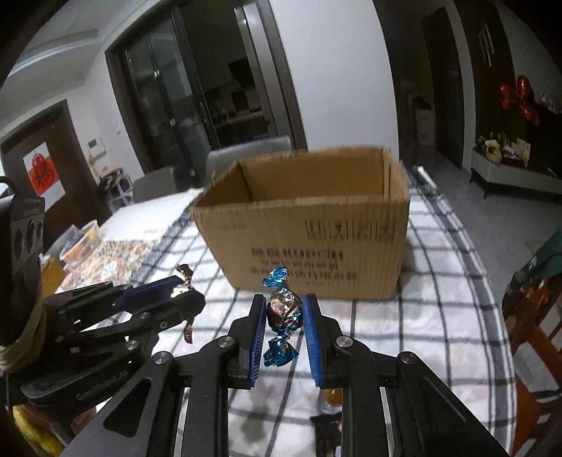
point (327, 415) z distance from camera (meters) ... 0.154
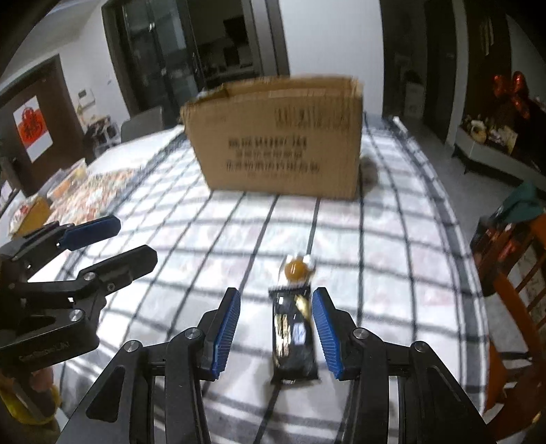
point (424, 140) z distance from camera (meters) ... 1.939
